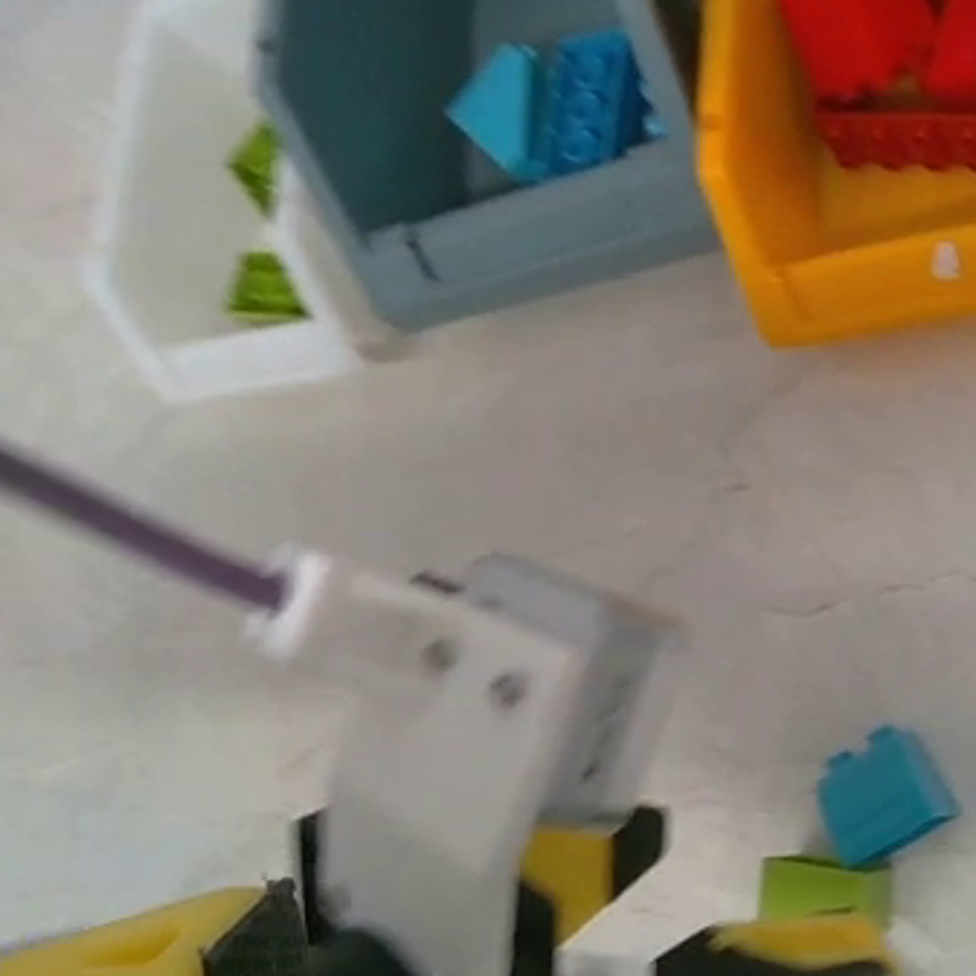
> I'm wondering whether the blue lego at column 887, row 797 is less wide than 2 inches. Return a boolean.
True
> When you look at this photo, can you tell me which of the two, the red lego at column 861, row 21 or the sky-blue plastic brick at column 596, row 100, is positioned farther away from the camera that took it?
The sky-blue plastic brick.
